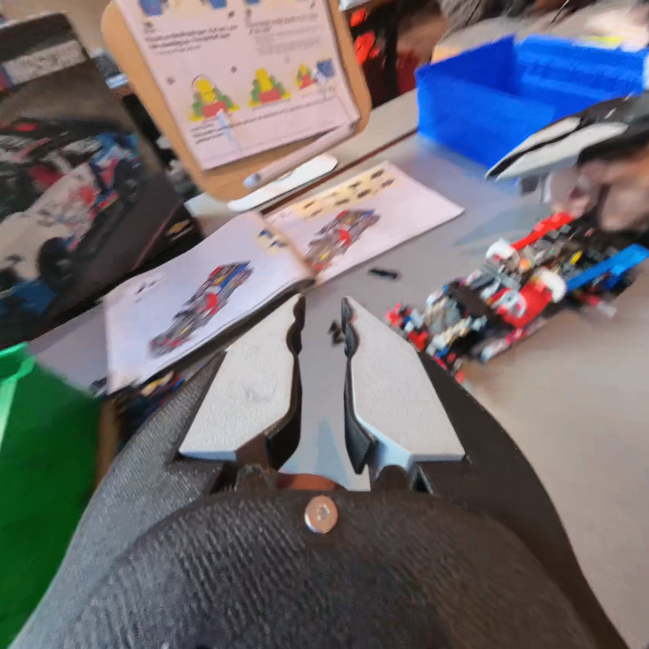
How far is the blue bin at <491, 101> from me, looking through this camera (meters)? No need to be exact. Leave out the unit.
0.39
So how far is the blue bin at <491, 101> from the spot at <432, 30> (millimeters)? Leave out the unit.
4299
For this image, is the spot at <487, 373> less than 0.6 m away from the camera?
yes
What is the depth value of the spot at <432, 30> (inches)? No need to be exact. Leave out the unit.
125
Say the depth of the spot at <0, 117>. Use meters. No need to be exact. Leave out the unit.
0.28
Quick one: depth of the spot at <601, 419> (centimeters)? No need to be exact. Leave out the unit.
23
